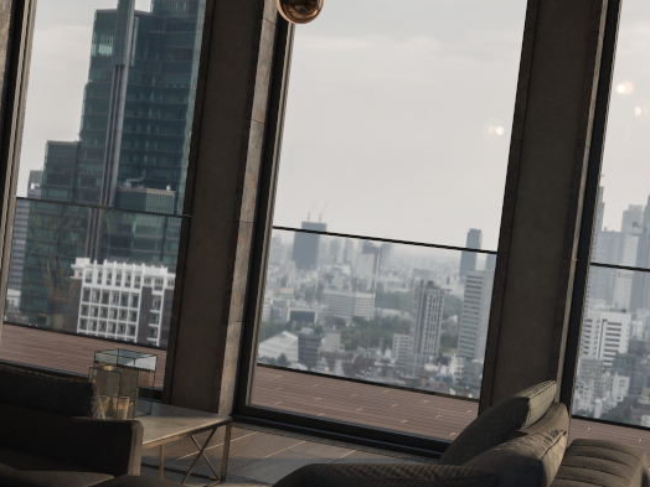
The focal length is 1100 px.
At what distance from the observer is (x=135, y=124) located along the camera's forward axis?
7006 millimetres

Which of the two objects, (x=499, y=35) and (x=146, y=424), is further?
(x=499, y=35)

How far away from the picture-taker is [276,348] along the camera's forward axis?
6.65 metres

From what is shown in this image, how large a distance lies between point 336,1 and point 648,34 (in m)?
1.80

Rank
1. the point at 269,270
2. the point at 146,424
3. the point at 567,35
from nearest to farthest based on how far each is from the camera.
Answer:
1. the point at 146,424
2. the point at 567,35
3. the point at 269,270

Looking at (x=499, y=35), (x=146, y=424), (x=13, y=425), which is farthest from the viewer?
(x=499, y=35)

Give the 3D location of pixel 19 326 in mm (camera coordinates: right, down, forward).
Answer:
(-2047, 557, 7258)

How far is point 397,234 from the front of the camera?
641 cm

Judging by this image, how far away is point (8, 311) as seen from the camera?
287 inches

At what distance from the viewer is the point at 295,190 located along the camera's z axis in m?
6.63

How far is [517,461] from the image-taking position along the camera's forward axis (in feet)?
8.47

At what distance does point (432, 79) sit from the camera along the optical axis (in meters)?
6.37

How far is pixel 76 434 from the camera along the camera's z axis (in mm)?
2614

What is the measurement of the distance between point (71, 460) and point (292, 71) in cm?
437

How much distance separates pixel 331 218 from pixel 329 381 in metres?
0.97

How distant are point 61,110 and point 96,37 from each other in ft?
1.75

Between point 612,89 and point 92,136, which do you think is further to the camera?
point 92,136

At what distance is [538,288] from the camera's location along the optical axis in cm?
587

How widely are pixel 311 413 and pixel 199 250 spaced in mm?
1186

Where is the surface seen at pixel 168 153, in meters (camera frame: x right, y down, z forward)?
(-1.00, -0.57, 6.93)

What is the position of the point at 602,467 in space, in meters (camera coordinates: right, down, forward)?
(0.83, 0.67, 3.30)

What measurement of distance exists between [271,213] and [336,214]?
16.7 inches

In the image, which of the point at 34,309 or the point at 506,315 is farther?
the point at 34,309
